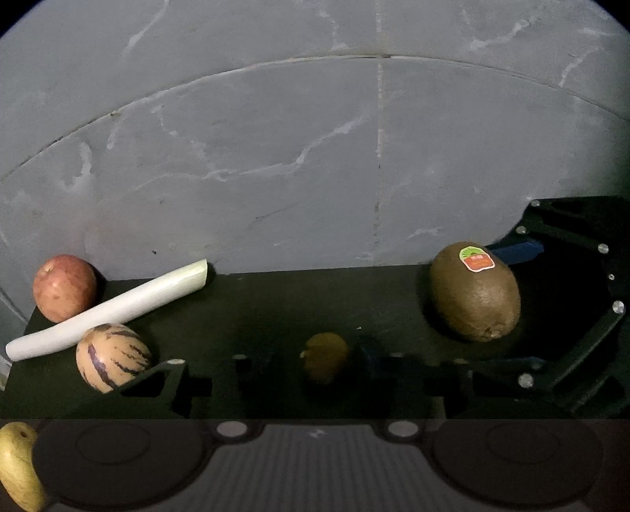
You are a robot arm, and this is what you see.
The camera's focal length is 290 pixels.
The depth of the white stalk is 177mm.
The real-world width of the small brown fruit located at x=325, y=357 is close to 24mm.
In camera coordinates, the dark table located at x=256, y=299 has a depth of 199mm.
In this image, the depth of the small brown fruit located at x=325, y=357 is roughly 145mm.
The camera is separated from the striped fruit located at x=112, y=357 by 135mm.
